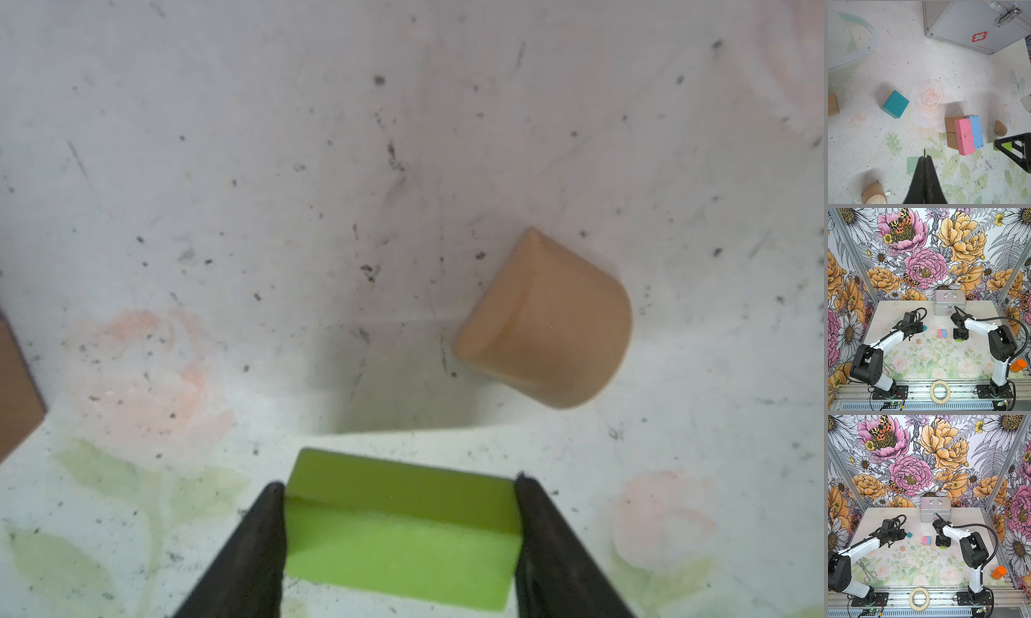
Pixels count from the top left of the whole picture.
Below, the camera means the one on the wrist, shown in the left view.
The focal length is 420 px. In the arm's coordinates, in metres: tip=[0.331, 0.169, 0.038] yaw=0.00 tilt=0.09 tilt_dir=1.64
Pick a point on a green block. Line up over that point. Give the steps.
Green block: pixel (402, 530)
Spot straight below the gripper: (396, 506)
Offset right in the image ≈ 0.001 m
Offset up in the image ≈ 0.002 m
Image right, in the arm's axes = (cos(yaw), sin(yaw)) = (cos(0.00), sin(0.00)) = (1.000, 0.000)
Image up, in the arm's axes = (-sin(yaw), cos(yaw)) = (0.000, 1.000)
Move = offset right × image right + offset up × image up = 0.001 × (1.000, 0.000) + 0.002 × (0.000, 1.000) = (0.001, 0.002) m
Goal = tip + move = (0.331, 0.169) + (0.001, 0.002) = (0.332, 0.171) m
Distance to move = √(0.001² + 0.002²) = 0.002 m
Lined up to begin with (within 0.02 m)? 0.002 < 0.02, so yes
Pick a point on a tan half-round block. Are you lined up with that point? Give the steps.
Tan half-round block: pixel (548, 321)
Spot straight below the gripper: (396, 506)
Offset right in the image ≈ 0.032 m
Offset up in the image ≈ 0.037 m
Image right, in the arm's axes = (cos(yaw), sin(yaw)) = (cos(0.00), sin(0.00)) = (1.000, 0.000)
Image up, in the arm's axes = (-sin(yaw), cos(yaw)) = (0.000, 1.000)
Move = offset right × image right + offset up × image up = 0.032 × (1.000, 0.000) + 0.037 × (0.000, 1.000) = (0.032, 0.037) m
Goal = tip + move = (0.331, 0.169) + (0.032, 0.037) = (0.363, 0.206) m
Distance to move = √(0.032² + 0.037²) = 0.049 m
Lined up (within 0.02 m)? 0.049 ≥ 0.02, so no
